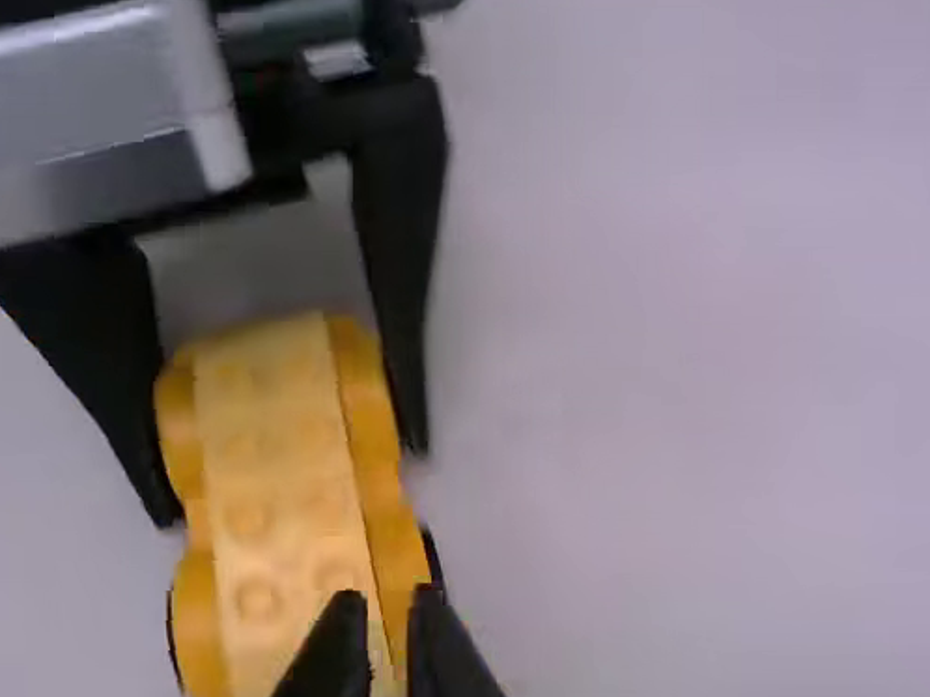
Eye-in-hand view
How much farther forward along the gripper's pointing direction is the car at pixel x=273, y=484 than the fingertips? 59 mm.
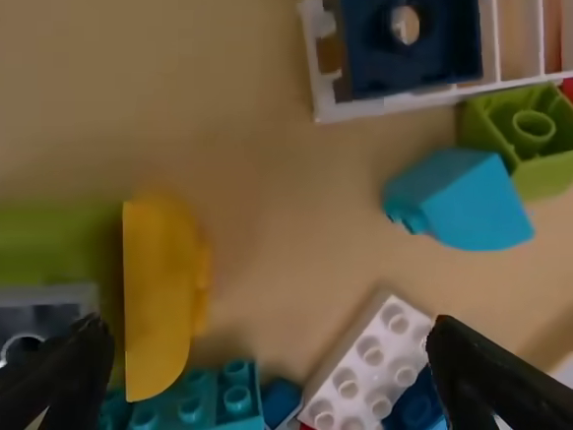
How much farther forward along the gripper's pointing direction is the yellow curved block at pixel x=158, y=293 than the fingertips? 23 mm.
